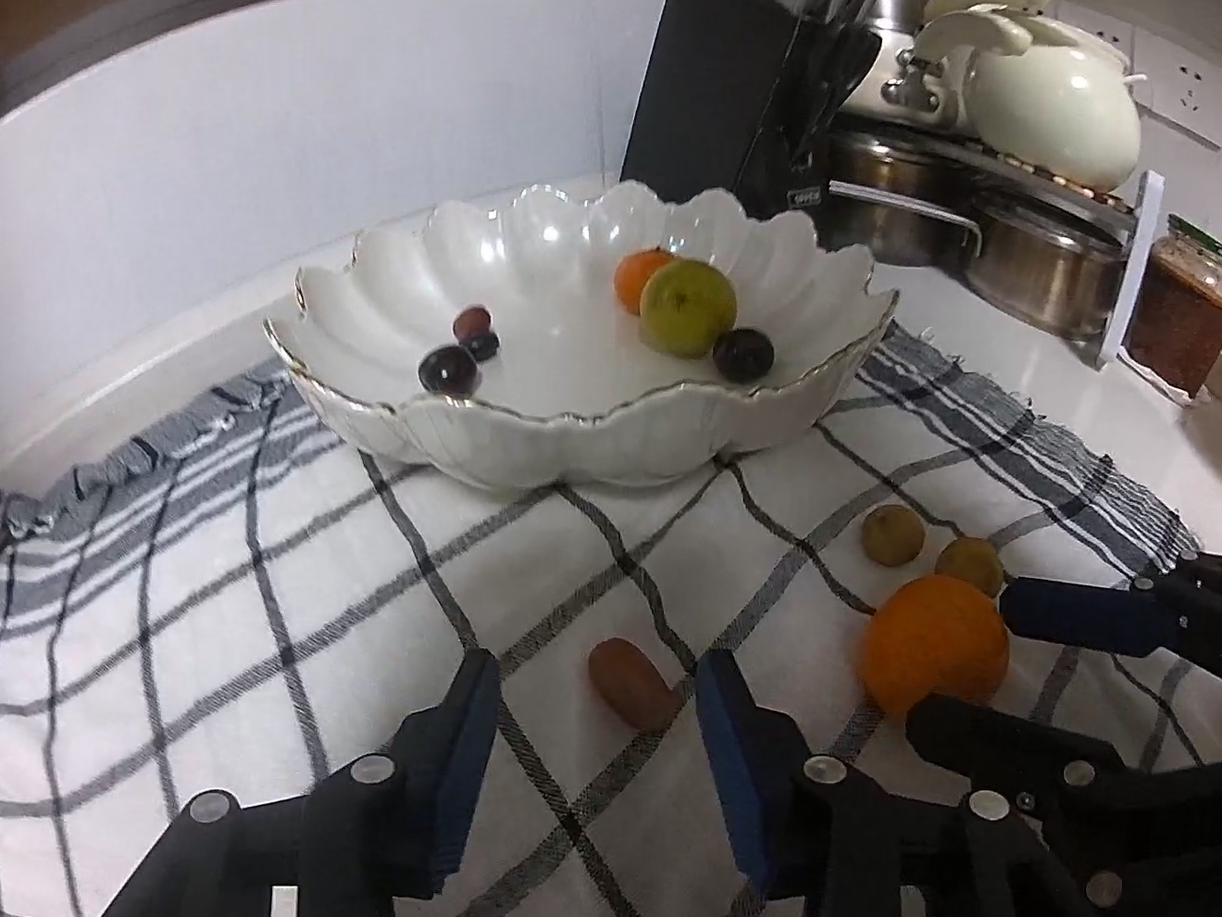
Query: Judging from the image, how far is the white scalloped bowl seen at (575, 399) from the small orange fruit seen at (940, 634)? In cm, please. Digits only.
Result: 18.7
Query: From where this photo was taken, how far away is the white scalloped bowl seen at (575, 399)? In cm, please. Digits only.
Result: 26.1
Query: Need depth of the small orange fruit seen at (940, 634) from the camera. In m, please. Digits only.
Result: 0.132
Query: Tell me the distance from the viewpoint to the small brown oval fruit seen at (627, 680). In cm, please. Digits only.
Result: 15.3
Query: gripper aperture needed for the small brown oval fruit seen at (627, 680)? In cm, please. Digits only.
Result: 1.6
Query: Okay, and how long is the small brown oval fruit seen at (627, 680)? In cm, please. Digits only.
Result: 3.1
